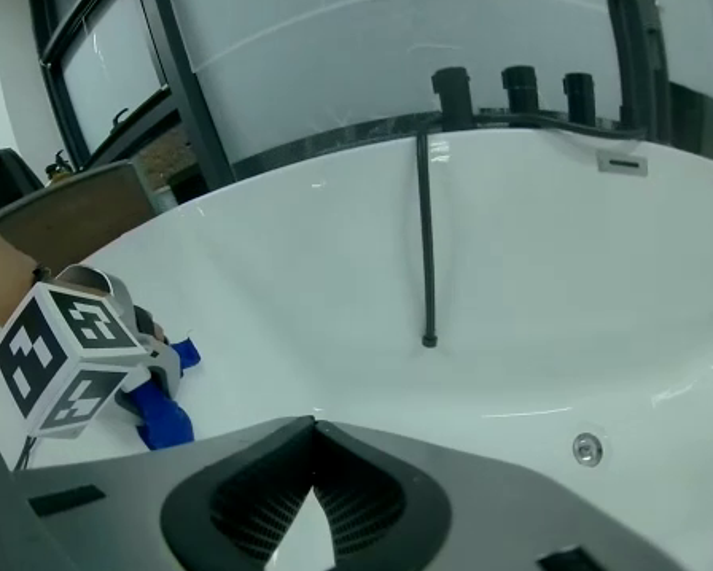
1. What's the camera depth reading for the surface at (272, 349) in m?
0.410 m.
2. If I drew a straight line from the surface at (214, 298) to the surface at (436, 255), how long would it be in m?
0.349 m.
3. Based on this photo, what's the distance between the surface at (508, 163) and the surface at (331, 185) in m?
0.228 m.
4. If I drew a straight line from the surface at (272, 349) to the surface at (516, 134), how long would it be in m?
0.493 m.
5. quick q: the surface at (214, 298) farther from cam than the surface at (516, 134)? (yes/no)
Yes.
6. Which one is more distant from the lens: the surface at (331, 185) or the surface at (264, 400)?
The surface at (264, 400).
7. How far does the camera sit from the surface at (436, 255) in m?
0.323 m.
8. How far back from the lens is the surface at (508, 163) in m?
0.265 m.
